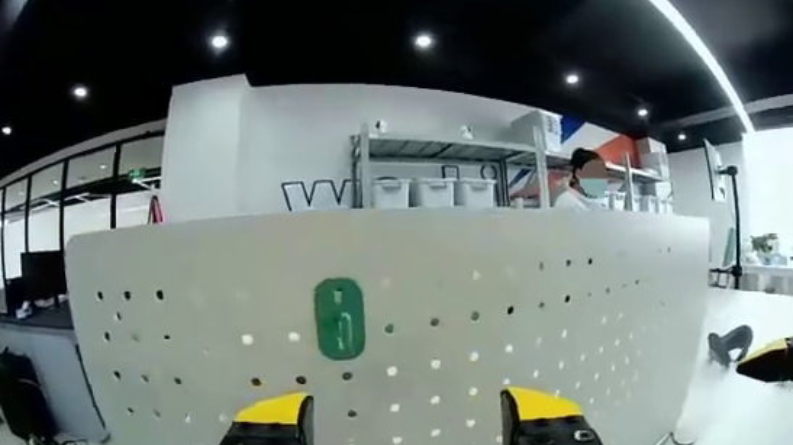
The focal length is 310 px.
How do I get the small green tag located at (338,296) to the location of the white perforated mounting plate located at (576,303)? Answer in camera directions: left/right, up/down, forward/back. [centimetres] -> 16.2 centimeters to the right, 1.5 centimeters down and 4.4 centimeters forward
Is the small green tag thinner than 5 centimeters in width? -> yes
